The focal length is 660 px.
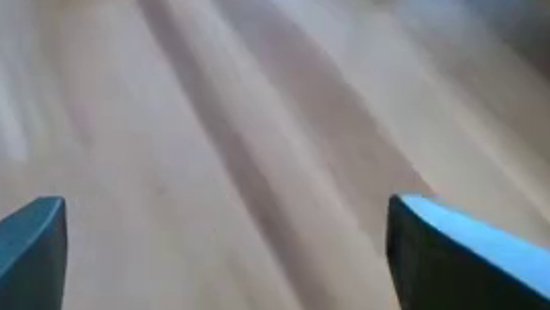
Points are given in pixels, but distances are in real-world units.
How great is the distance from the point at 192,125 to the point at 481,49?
0.636 feet

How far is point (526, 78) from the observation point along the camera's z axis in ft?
1.291

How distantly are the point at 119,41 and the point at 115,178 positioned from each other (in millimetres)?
90

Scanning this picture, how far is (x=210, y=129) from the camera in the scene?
299mm

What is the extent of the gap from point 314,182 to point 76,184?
10.2 centimetres

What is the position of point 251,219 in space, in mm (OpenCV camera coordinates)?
(-11, 25, 271)

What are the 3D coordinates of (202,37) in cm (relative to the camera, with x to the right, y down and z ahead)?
(-3.9, -6.2, 34.4)

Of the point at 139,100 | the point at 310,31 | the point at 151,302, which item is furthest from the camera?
the point at 310,31

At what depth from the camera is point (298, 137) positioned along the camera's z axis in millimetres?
311

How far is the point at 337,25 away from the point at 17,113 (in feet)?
0.626

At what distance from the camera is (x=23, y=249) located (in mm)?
81

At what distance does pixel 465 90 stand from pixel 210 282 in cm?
19.3

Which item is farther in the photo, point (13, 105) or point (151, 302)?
point (13, 105)

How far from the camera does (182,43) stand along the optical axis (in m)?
0.335

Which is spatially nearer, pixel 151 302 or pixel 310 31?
pixel 151 302

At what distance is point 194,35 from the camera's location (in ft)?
1.128

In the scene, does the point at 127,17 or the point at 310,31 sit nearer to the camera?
the point at 127,17

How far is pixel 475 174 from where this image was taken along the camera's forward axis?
326 mm

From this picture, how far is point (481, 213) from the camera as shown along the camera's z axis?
30.9 centimetres

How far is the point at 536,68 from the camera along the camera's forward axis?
0.403 metres

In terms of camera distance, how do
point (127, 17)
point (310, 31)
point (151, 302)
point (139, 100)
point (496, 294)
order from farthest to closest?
point (310, 31), point (127, 17), point (139, 100), point (151, 302), point (496, 294)

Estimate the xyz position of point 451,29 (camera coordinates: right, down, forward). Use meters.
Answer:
(0.103, -0.075, 0.409)

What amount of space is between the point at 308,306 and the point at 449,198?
3.72 inches
